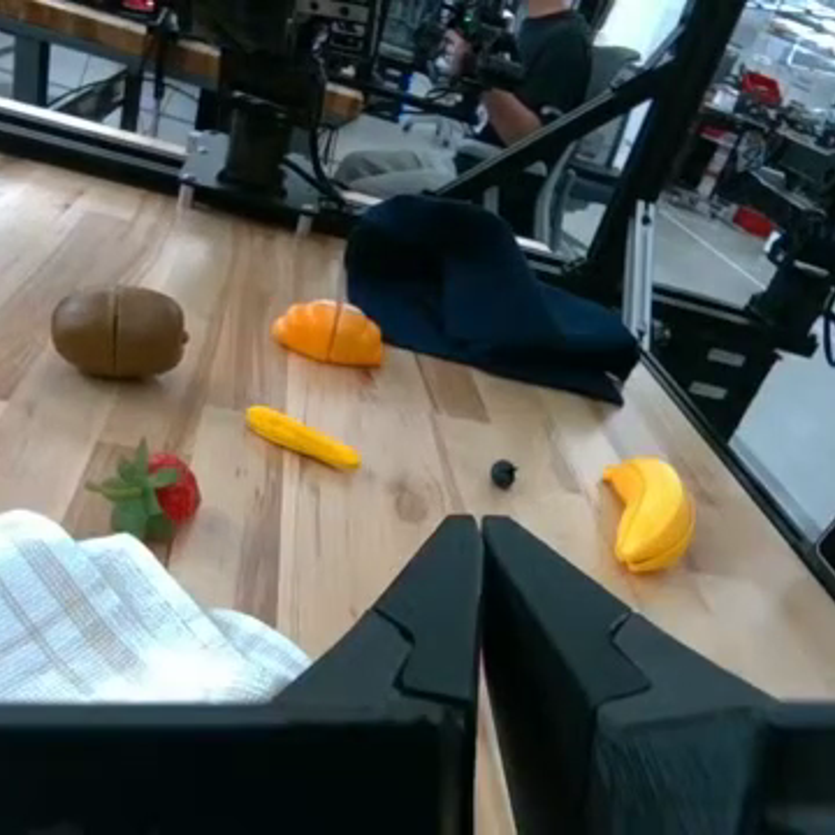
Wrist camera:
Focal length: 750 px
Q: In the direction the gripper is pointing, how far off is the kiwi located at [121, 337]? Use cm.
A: about 27.0 cm
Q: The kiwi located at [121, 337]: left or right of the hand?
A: left
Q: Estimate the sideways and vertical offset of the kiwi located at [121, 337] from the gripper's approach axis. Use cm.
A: left by 16.1 cm and down by 3.2 cm
